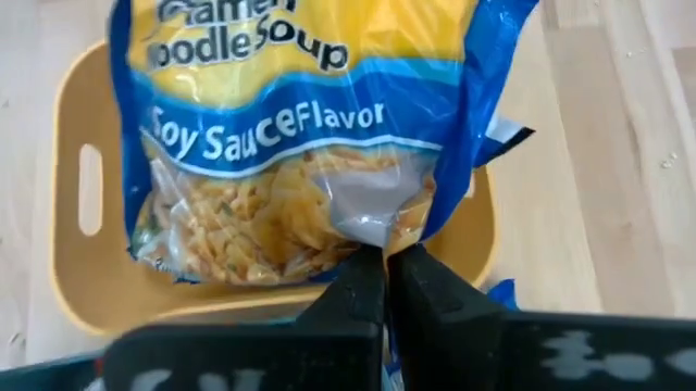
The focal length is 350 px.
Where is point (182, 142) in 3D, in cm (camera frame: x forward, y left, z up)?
(9.7, 4.6, 1.5)

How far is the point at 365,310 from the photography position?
0.062 m

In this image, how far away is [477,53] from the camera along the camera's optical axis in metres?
0.088

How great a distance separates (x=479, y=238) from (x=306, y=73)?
5.26 inches

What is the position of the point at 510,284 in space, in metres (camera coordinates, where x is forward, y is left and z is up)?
(0.229, -0.106, -0.057)

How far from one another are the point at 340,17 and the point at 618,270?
0.842 ft

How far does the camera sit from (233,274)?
0.103 m

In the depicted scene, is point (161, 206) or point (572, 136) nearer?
point (161, 206)

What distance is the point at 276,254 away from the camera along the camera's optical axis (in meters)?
0.102

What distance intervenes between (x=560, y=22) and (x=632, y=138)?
10.4 cm

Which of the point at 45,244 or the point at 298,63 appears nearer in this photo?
the point at 298,63

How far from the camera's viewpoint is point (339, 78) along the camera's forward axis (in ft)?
0.293

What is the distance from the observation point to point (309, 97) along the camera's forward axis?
90mm

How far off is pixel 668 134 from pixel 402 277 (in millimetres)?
290

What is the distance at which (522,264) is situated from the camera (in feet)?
0.784

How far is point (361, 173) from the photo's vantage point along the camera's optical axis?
9.0 cm

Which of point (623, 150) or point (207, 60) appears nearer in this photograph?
point (207, 60)

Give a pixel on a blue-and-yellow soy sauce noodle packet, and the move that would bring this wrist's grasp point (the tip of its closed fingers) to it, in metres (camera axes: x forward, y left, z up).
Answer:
(295, 142), offset (-0.016, 0.024, 0.033)
